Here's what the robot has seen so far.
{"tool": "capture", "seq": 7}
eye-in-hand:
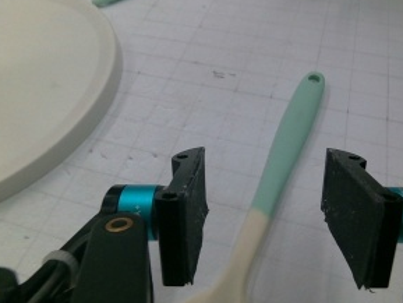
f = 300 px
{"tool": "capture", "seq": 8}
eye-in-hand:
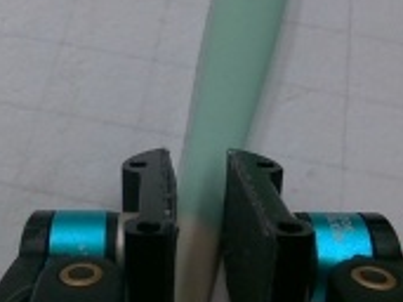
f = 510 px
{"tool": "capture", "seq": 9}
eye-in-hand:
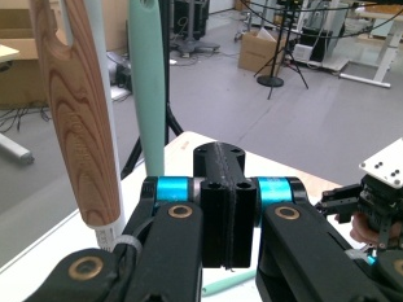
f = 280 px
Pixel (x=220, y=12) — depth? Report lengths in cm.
In this image, the depth of pixel (x=220, y=12) is roughly 467.3 cm.

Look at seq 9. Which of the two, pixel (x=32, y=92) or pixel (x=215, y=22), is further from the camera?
As for pixel (x=32, y=92) and pixel (x=215, y=22), the farther away is pixel (x=215, y=22).

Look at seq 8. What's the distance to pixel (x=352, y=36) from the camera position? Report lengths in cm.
The depth of pixel (x=352, y=36) is 13.8 cm.

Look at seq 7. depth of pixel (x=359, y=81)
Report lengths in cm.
The depth of pixel (x=359, y=81) is 19.1 cm.

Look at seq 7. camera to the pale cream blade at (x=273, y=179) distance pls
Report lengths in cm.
The camera is separated from the pale cream blade at (x=273, y=179) by 15.7 cm.

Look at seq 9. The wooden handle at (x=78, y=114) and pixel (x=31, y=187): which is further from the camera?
Seen from the camera, of the wooden handle at (x=78, y=114) and pixel (x=31, y=187) the further one is pixel (x=31, y=187).

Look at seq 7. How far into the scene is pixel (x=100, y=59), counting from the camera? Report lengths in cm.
From where the picture was taken, pixel (x=100, y=59) is about 21.4 cm away.

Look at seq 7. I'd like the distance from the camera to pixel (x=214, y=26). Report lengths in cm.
The estimated depth of pixel (x=214, y=26) from the camera is 23.8 cm.

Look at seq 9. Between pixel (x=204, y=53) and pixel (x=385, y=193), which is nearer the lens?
Between pixel (x=385, y=193) and pixel (x=204, y=53), the one that comes first in depth is pixel (x=385, y=193).

